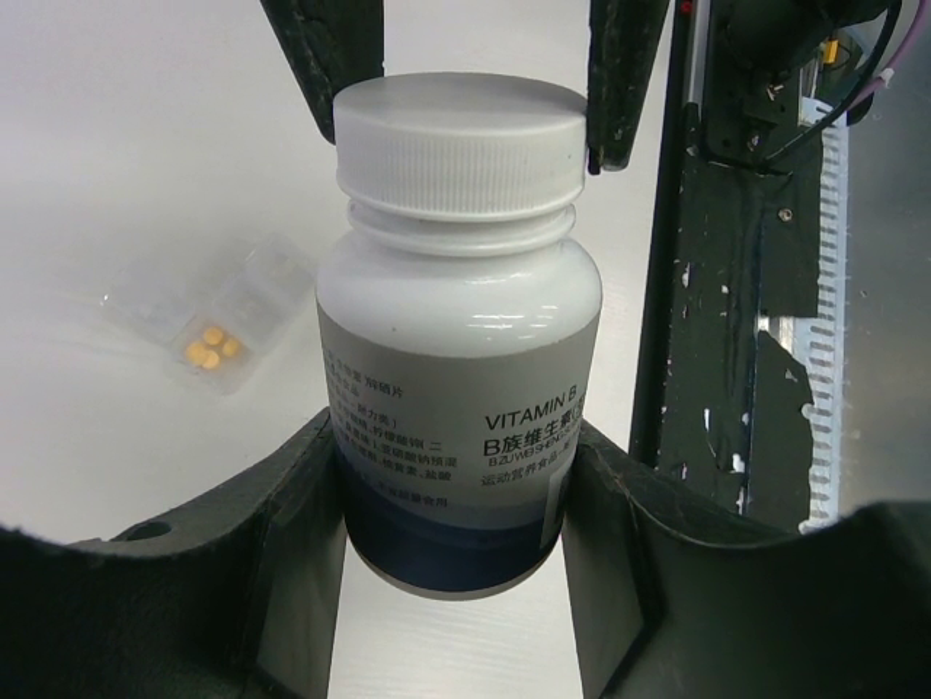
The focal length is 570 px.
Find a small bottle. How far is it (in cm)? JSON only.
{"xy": [460, 299], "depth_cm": 8.4}
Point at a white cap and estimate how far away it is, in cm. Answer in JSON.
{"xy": [438, 146], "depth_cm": 7.4}
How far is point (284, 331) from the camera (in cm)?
32.4
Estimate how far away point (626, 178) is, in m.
0.383
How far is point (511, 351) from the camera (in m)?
0.085
